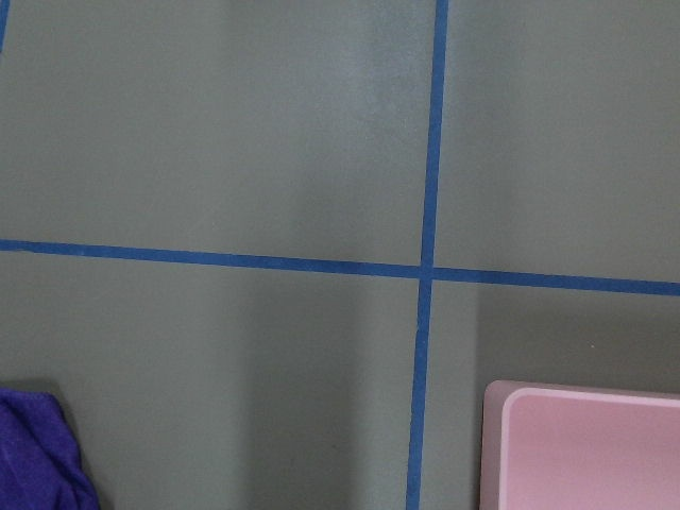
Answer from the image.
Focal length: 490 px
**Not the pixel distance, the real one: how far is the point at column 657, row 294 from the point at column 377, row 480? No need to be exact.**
25 cm or so.

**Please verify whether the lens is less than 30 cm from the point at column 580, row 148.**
no

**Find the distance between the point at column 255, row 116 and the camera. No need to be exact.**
42 cm.

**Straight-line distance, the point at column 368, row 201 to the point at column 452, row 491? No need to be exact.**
~23 cm

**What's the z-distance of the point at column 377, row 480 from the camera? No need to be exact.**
It's 38 cm away.

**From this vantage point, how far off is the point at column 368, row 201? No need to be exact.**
Its depth is about 40 cm.

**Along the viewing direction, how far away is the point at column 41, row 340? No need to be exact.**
About 42 cm.

